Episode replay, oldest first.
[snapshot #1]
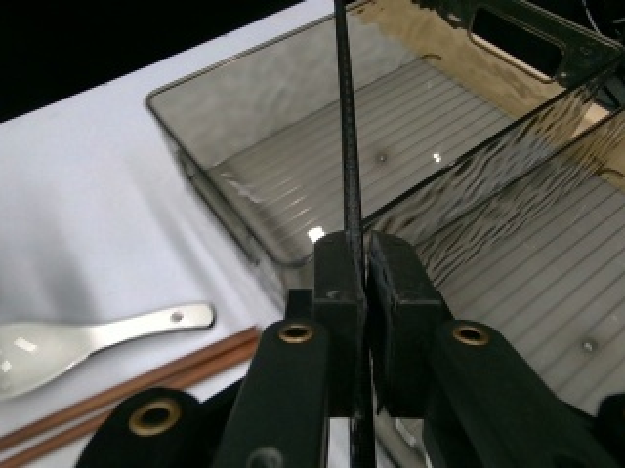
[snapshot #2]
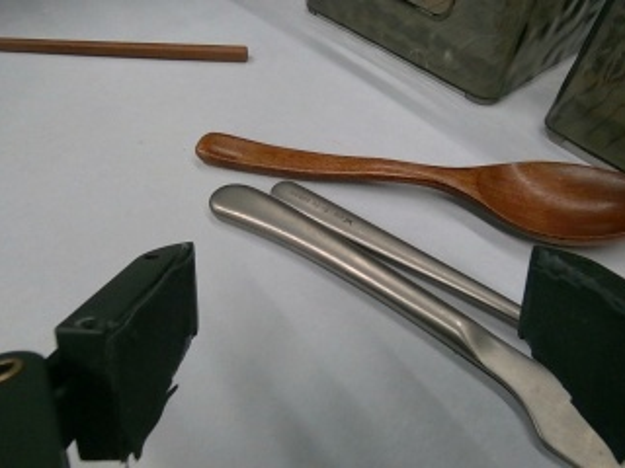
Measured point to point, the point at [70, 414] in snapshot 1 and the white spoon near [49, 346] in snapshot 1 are 42 mm apart.
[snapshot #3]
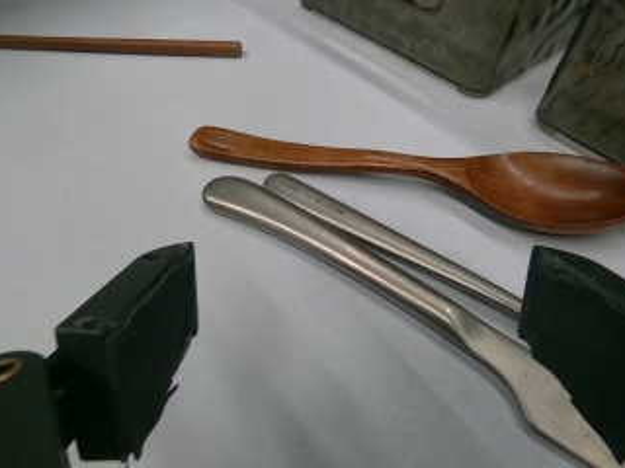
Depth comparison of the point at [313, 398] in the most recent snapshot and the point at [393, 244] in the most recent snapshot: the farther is the point at [393, 244] in the most recent snapshot.
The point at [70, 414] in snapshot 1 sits 222 mm from the camera.
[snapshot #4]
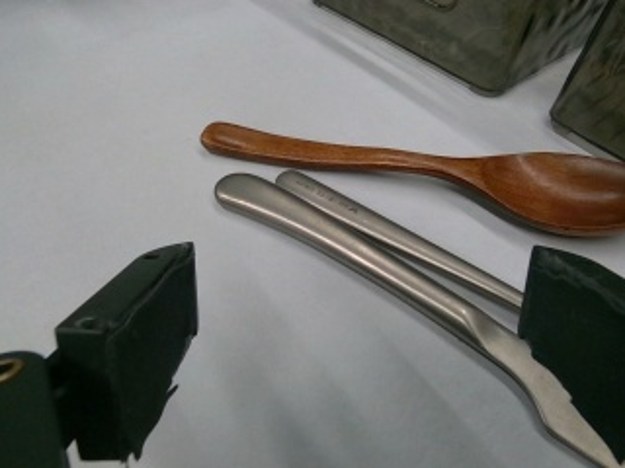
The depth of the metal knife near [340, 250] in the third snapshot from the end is 152 mm.
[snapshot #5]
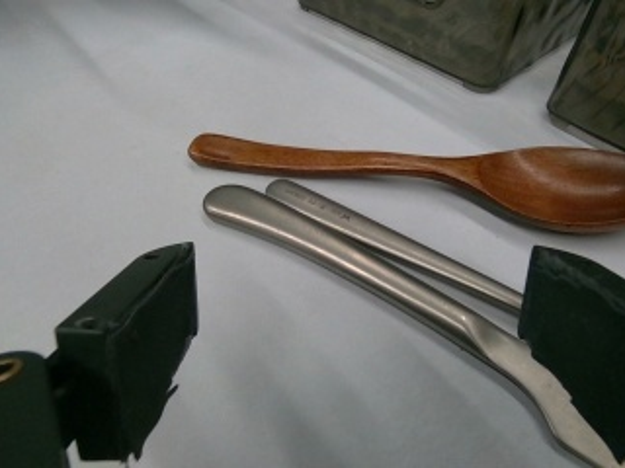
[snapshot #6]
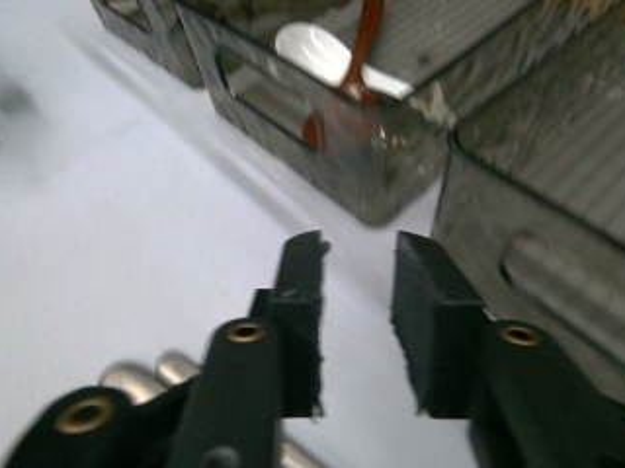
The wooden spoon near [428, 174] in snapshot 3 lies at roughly 168 mm from the camera.
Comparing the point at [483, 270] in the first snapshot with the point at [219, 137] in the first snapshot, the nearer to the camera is the point at [483, 270] in the first snapshot.
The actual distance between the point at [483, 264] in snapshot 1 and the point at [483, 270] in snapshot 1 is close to 4 mm.
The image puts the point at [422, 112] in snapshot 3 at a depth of 207 mm.
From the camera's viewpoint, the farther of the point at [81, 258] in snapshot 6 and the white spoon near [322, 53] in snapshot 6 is the white spoon near [322, 53] in snapshot 6.
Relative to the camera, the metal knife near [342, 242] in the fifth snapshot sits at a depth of 148 mm.
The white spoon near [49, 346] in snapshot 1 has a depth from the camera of 238 mm.
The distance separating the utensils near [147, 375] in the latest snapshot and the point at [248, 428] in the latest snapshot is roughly 151 mm.
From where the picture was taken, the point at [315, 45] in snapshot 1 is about 306 mm away.
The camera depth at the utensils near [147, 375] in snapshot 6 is 182 mm.
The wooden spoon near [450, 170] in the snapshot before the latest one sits 159 mm from the camera.
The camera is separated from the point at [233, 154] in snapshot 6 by 259 mm.
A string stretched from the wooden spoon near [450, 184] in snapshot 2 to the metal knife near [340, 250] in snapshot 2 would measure 52 mm.
